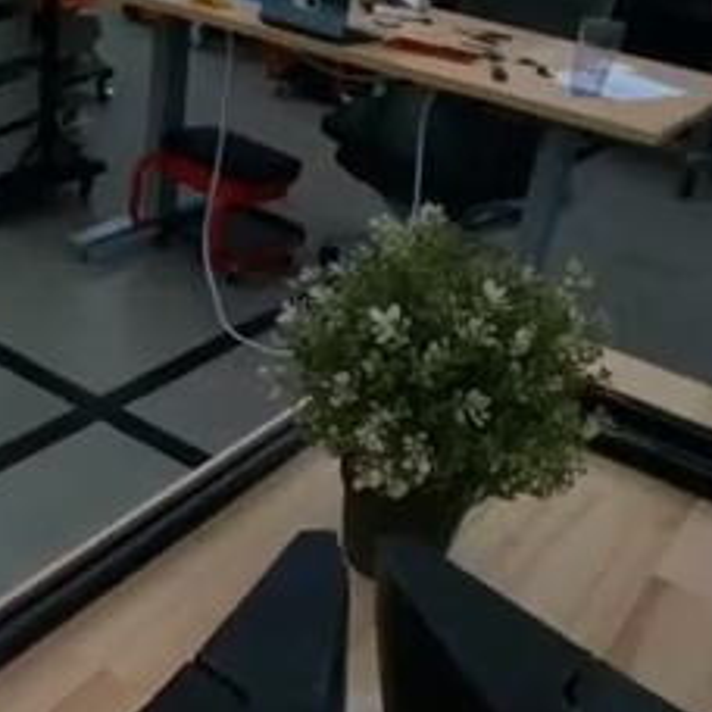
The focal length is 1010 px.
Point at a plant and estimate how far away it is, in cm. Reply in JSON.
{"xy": [445, 345], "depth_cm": 51.7}
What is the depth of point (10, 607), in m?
0.56
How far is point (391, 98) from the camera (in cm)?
274.3
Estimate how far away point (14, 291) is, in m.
2.96
